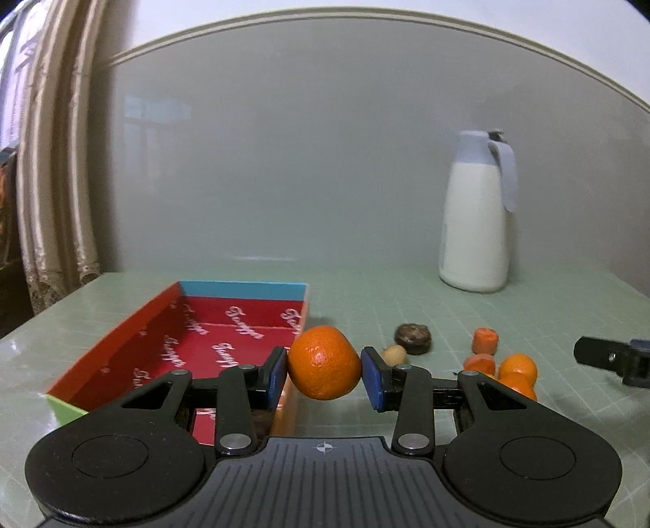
Tell me the distance from the camera to the round orange mandarin at x=324, y=362. (in inches) -> Approximately 5.1 in.
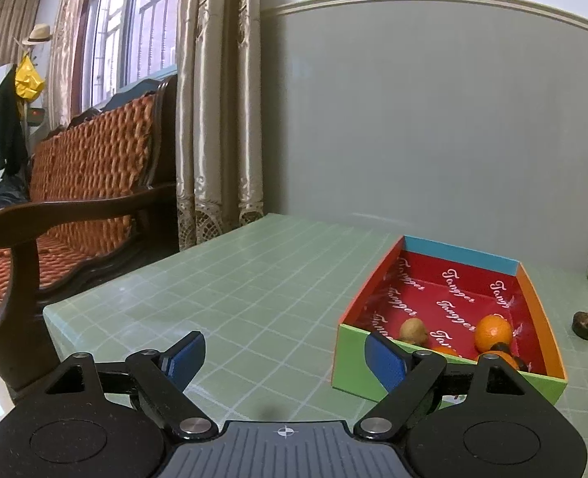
Tell me the distance from the camera to the wooden armchair at x=80, y=209. (in inches) -> Approximately 20.9 in.
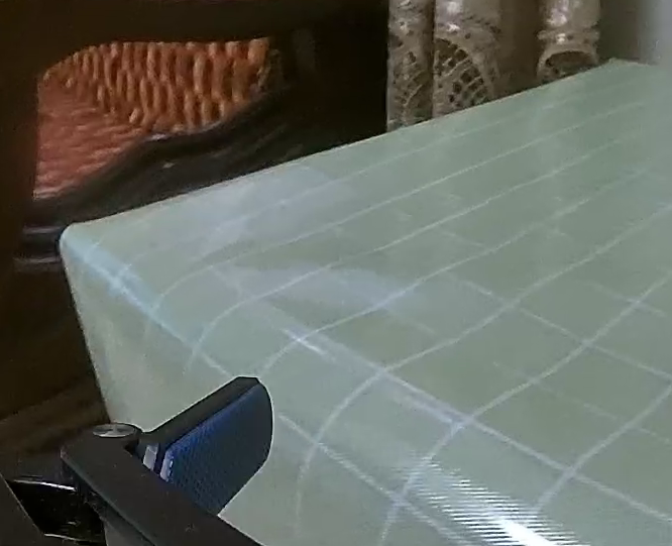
Tell me the distance from the camera to the surface at x=113, y=111. (in inches) -> Approximately 48.3 in.
